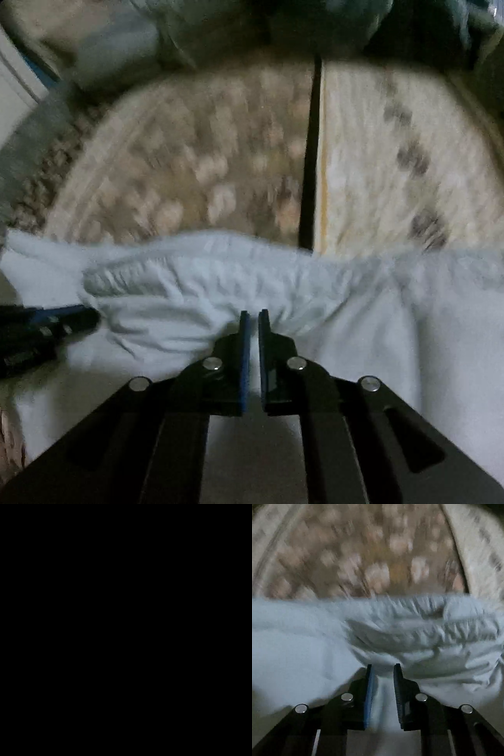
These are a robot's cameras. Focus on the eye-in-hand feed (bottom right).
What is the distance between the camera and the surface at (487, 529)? Around 11.7 in
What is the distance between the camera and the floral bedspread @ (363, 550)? Around 9.7 in
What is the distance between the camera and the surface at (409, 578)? Around 9.4 in
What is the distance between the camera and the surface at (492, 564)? Around 10.4 in
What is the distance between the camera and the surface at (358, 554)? Around 9.6 in
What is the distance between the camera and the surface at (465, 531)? Around 11.1 in
